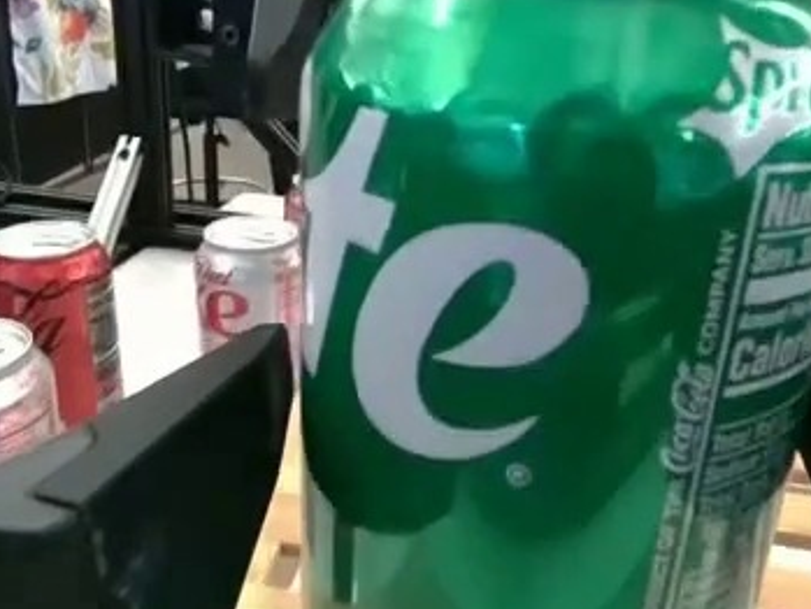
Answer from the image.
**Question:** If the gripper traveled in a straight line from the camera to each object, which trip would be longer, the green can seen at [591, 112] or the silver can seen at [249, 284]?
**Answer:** the silver can

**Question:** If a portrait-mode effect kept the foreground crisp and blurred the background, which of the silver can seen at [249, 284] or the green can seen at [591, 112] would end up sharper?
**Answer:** the green can

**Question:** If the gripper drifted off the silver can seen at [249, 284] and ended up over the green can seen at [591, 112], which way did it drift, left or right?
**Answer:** right

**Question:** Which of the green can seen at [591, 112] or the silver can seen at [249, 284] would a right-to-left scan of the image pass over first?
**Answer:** the green can

